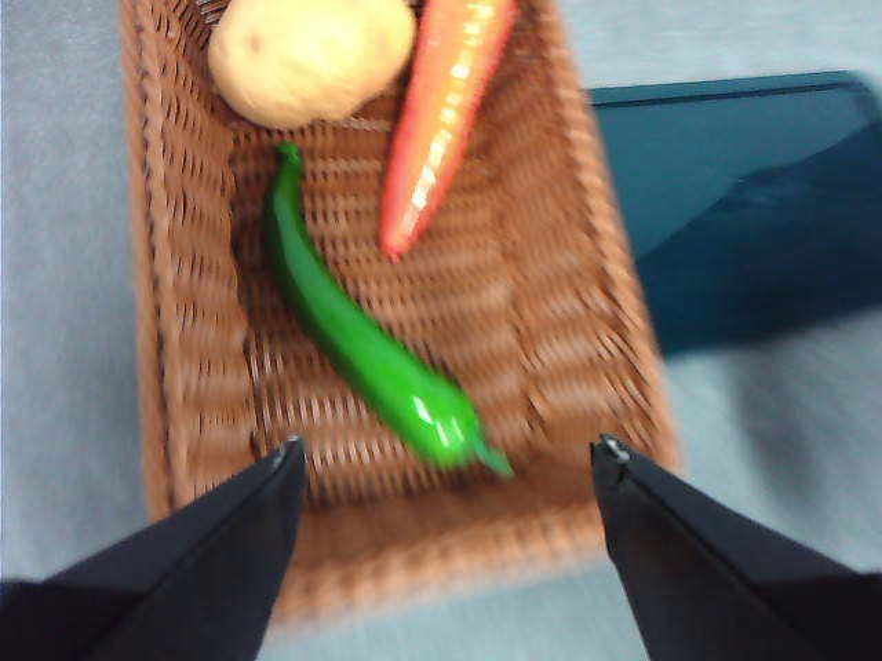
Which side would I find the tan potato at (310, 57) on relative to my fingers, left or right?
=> For the tan potato at (310, 57), it's left.
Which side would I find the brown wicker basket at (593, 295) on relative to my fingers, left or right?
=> For the brown wicker basket at (593, 295), it's right.
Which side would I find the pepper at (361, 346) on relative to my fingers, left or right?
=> For the pepper at (361, 346), it's left.
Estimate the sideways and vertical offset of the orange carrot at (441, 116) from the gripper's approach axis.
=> Go 0.5 cm to the left and 6.3 cm up.
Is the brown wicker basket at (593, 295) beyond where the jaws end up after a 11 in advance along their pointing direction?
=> no
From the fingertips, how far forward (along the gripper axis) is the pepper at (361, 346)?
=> Approx. 13.5 cm.
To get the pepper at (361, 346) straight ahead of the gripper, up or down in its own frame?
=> In the end effector's frame, the vertical direction toward the pepper at (361, 346) is down.
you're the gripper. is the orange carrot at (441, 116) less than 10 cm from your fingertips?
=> no
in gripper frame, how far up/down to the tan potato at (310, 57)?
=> The TCP, moving up or down in the tool frame to center on the tan potato at (310, 57), needs to go 8.7 cm up.
